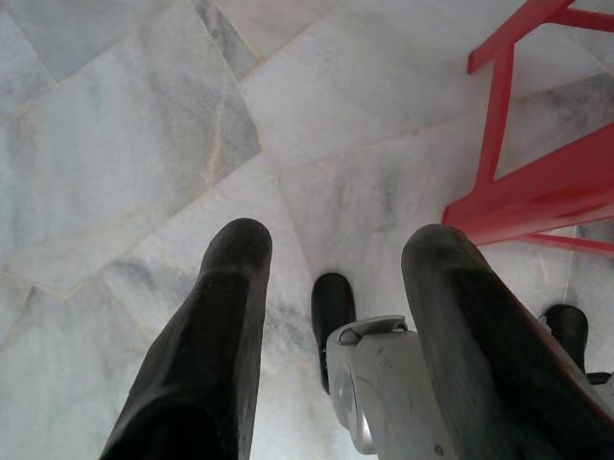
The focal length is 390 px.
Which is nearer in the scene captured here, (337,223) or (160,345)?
(160,345)

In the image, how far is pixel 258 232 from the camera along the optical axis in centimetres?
9.9

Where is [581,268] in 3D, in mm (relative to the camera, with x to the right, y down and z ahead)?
(447, 64, 633)

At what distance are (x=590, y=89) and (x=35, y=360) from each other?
3.500 ft

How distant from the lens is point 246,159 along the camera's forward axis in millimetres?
678

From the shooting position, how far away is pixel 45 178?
0.704 metres

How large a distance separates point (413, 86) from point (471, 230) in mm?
274

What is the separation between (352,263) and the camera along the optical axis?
0.654m

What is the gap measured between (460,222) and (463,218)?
0.042 feet

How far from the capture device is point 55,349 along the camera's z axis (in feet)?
2.244

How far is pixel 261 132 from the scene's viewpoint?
679 millimetres

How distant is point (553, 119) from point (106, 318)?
33.00 inches

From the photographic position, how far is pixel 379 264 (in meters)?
0.652

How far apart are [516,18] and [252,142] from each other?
432 millimetres

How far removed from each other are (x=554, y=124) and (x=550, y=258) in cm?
22.6

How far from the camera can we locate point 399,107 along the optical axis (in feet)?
2.186

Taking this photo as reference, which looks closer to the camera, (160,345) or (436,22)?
(160,345)

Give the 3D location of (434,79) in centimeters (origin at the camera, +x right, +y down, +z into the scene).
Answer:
(21.5, -25.9, 66.5)

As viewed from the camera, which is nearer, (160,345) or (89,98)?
(160,345)

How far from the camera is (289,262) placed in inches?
26.01

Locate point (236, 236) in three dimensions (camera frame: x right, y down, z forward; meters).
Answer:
(-0.017, 0.002, 0.092)
